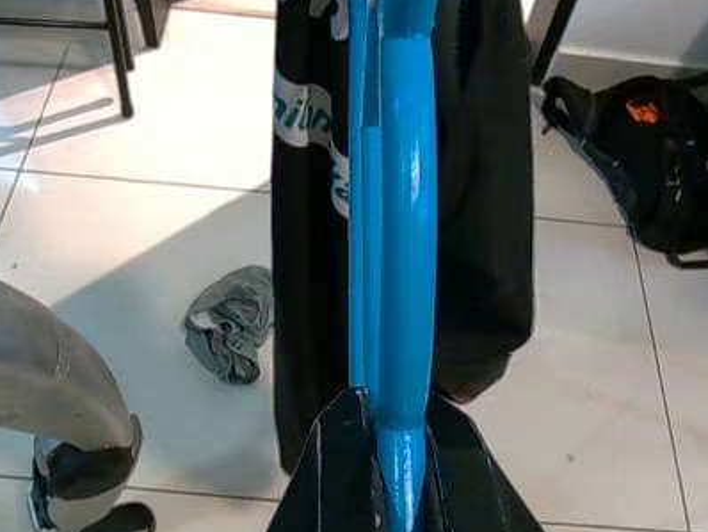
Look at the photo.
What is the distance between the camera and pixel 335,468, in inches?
3.1 inches or so.
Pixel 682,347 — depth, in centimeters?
The depth is 112.6 centimeters.
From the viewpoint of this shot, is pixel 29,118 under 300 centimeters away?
Yes
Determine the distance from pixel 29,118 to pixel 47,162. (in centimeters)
My estimate is 12.0 centimeters.
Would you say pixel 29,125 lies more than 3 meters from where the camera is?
No
